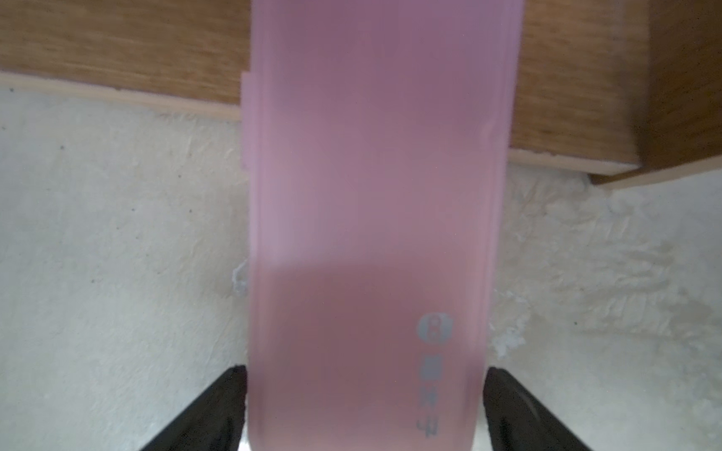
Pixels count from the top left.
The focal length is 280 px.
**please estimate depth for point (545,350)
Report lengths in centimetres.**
~11.8 cm.

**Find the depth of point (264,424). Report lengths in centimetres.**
~8.9 cm.

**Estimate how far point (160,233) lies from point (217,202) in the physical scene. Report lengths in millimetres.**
~25 mm.

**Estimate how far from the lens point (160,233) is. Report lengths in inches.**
~4.5 in.

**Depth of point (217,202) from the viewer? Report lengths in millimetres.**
~117 mm.

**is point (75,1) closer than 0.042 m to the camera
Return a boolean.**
False

